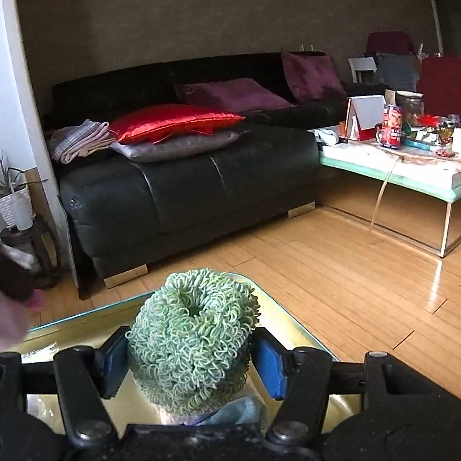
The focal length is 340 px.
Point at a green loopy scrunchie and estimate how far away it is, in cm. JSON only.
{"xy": [192, 338], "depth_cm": 11.0}
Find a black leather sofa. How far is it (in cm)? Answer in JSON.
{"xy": [185, 179], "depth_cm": 105.4}
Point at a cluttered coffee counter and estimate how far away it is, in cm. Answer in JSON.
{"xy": [419, 166], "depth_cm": 87.4}
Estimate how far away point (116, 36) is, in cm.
202.7
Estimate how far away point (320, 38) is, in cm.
271.5
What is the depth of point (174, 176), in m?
1.039
